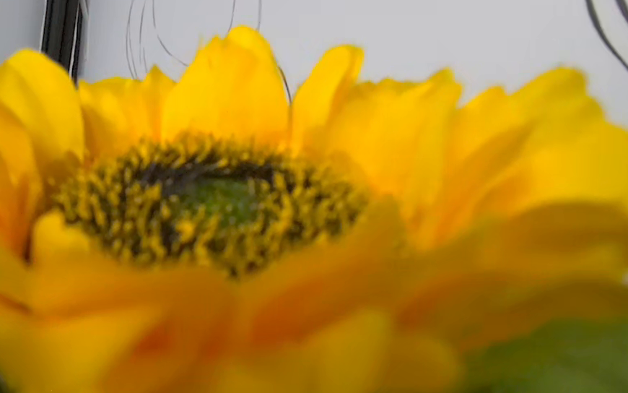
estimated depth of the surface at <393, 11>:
44 cm
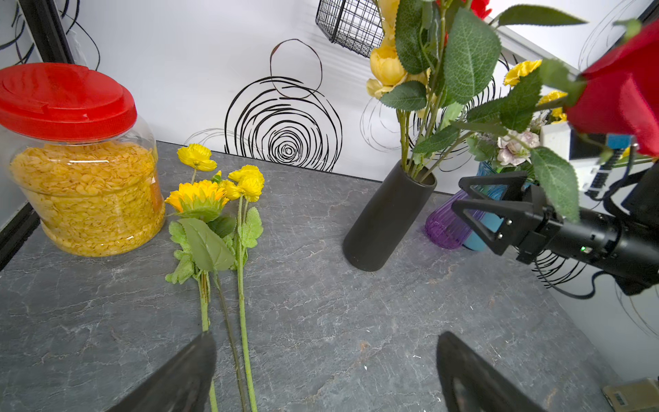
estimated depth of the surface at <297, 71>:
53 cm
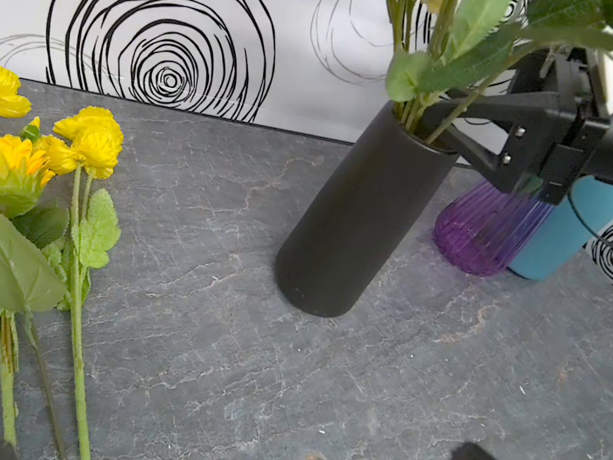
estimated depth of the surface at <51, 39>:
51 cm
